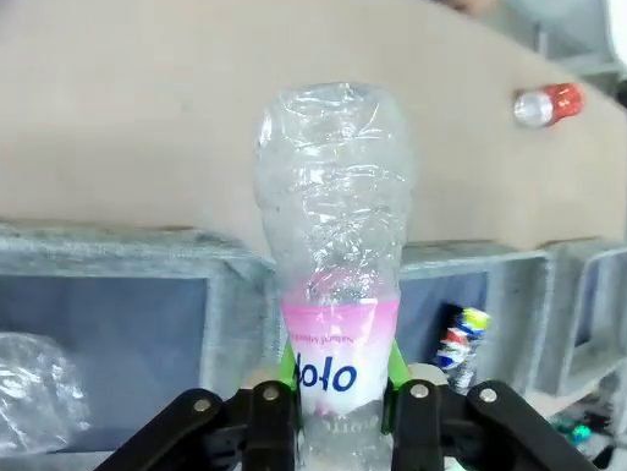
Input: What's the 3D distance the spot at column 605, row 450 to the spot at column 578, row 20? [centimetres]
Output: ~259.4 centimetres
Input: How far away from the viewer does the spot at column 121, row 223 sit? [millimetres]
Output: ~321 millimetres
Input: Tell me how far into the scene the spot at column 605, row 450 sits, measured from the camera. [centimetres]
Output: ~220.7 centimetres
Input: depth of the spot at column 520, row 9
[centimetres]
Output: ~186.5 centimetres
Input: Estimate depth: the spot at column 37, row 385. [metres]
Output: ~0.268 metres
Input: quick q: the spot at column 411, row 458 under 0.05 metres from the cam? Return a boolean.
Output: false
